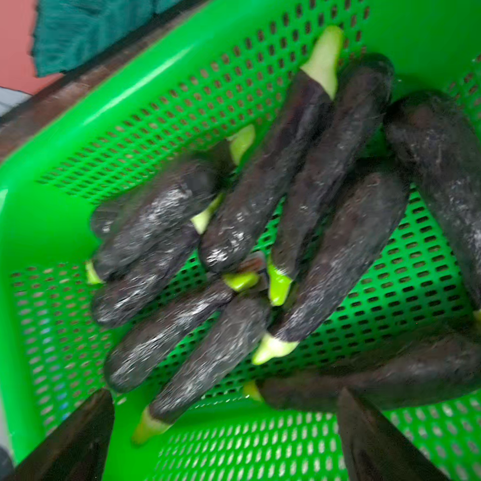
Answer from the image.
With the gripper at the image centre, which of its sides is less likely to bump the dark purple eggplant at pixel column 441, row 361, left or right?
Left
In a top-bottom mirrored copy of this photo, which side shows the dark purple eggplant, right or left?
Right
